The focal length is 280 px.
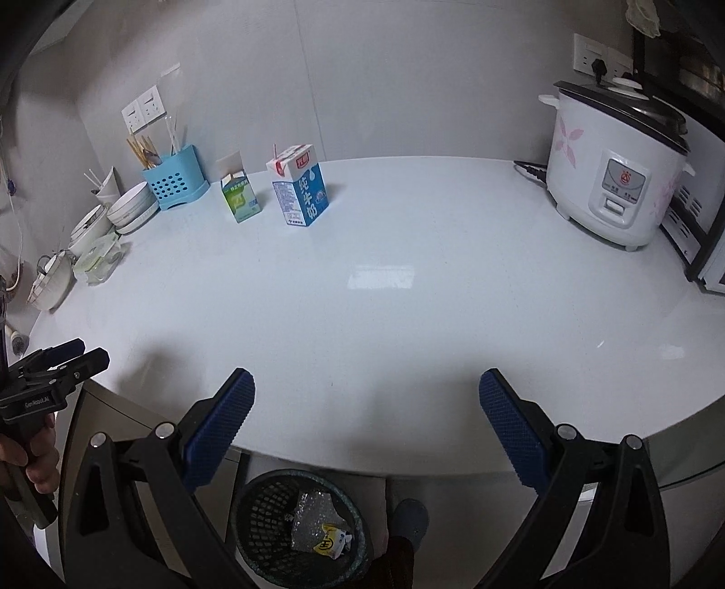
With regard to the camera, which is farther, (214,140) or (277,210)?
(214,140)

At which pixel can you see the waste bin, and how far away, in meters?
[254,512], 0.443 meters

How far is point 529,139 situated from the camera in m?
0.438

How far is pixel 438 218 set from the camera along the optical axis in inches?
14.84

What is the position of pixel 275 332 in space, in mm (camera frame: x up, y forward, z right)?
(-40, 283, -100)

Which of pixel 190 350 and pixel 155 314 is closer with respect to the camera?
pixel 190 350

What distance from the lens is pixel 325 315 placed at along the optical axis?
0.953 ft

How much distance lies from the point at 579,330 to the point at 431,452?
0.658 ft

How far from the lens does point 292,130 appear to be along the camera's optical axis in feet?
1.641

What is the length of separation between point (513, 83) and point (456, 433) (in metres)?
0.569

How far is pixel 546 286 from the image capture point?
27.7cm

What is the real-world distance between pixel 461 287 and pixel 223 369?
0.271m

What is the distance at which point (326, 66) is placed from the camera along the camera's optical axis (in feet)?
1.270

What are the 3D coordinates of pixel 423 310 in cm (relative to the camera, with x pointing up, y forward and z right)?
(-1.5, 27.9, 5.5)

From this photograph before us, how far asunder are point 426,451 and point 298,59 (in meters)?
0.623

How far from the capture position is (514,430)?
76mm

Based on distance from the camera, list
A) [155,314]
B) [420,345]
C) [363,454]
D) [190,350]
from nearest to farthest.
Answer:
[363,454] → [420,345] → [190,350] → [155,314]

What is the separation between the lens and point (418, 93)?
415mm
